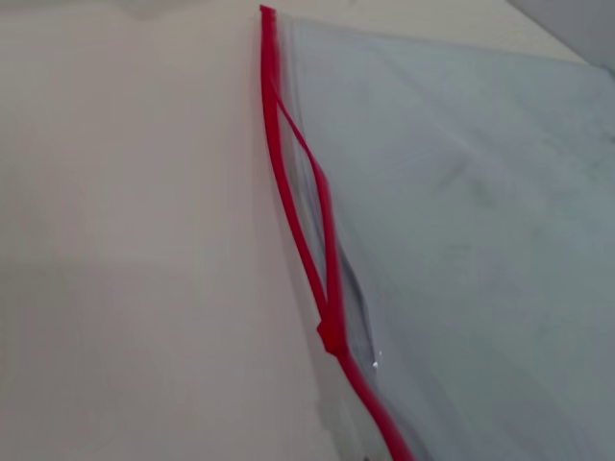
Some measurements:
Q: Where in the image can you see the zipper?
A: (289, 202)
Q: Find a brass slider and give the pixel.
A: no brass slider visible
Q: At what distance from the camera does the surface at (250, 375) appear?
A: 0.221 metres
